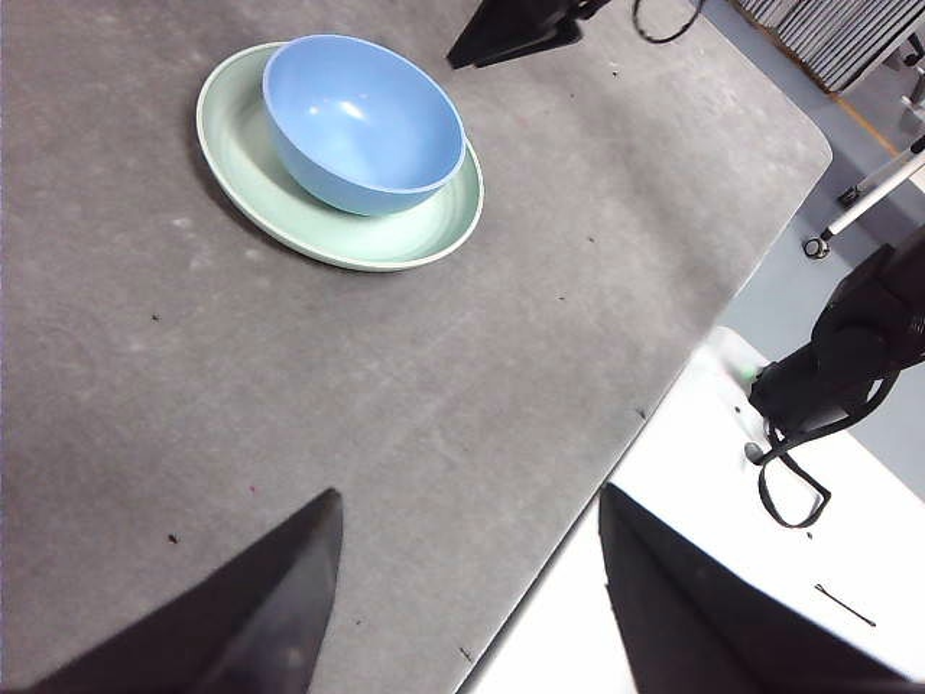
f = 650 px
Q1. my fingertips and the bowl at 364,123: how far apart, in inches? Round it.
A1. Something like 17 in.

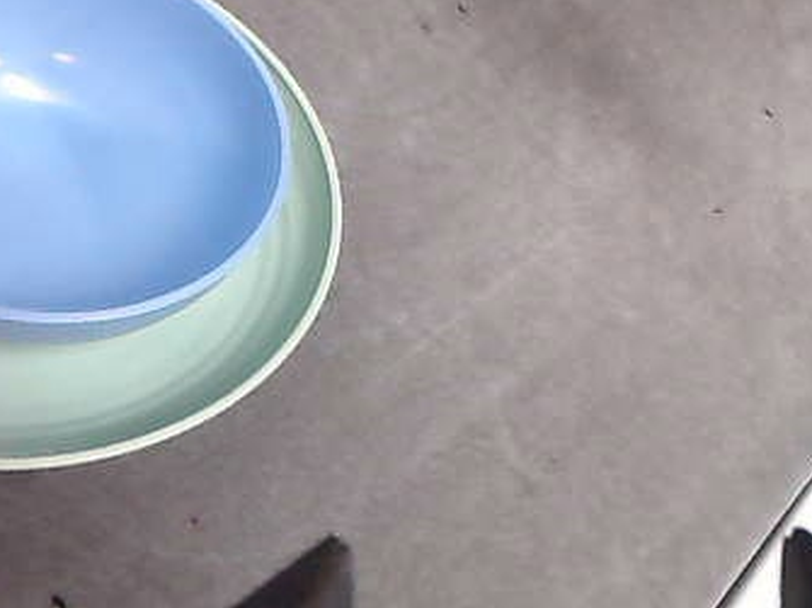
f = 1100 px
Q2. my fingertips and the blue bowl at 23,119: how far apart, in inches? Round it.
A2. Something like 12 in.

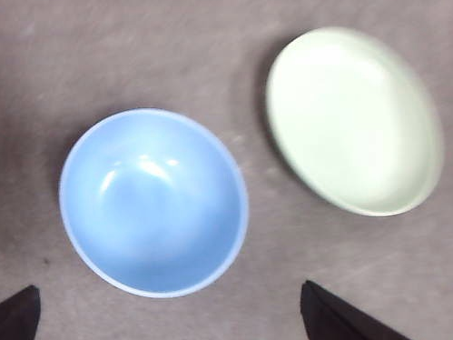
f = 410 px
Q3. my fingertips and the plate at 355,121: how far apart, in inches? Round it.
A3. Something like 15 in.

